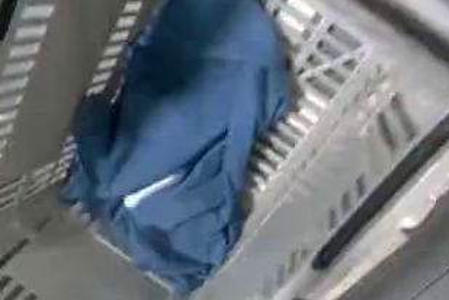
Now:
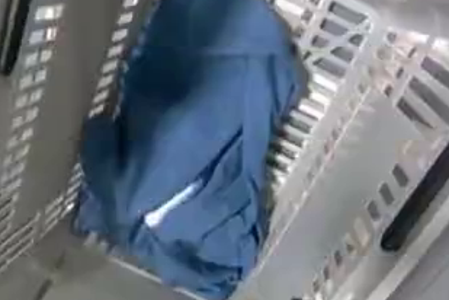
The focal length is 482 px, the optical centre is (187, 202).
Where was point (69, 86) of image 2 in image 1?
[64, 63]
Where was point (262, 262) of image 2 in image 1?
[229, 262]
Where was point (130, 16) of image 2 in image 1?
[137, 5]
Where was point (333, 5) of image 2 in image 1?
[332, 27]
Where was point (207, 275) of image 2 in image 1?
[175, 265]
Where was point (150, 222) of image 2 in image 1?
[128, 203]
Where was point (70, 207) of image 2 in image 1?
[62, 175]
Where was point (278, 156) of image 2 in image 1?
[260, 164]
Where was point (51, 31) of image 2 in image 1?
[47, 9]
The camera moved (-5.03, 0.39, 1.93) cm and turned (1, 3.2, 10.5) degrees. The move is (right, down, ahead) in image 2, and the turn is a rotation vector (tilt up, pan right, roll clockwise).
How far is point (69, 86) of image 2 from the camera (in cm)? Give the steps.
Same point in image 1: (64, 63)
Lens distortion: small
Without the rotation = (64, 63) rotated by (-1, -3.2, -10.5) degrees = (13, 97)
Disparity in x = 13 − 69 = -56 px
Pixels from centre = 13 − 187 = -174 px
Depth = (focal length × move right − pixels from centre × move ahead) ÷ disparity = (482 × (-5.03) − (-174) × 1.93) ÷ (-56) = (-2424.46 − (-335.82)) ÷ (-56) = -2088.64 ÷ (-56) = 37.3 cm
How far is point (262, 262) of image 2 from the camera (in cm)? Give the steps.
Same point in image 1: (229, 262)
Lens distortion: small
Without the rotation = (229, 262) rotated by (-1, -3.2, -10.5) degrees = (213, 264)
Disparity in x = 213 − 262 = -49 px
Pixels from centre = 213 − 187 = 26 px
Depth = (focal length × move right − pixels from centre × move ahead) ÷ disparity = (482 × (-5.03) − 26 × 1.93) ÷ (-49) = (-2424.46 − 50.18) ÷ (-49) = -2474.64 ÷ (-49) = 50.5 cm
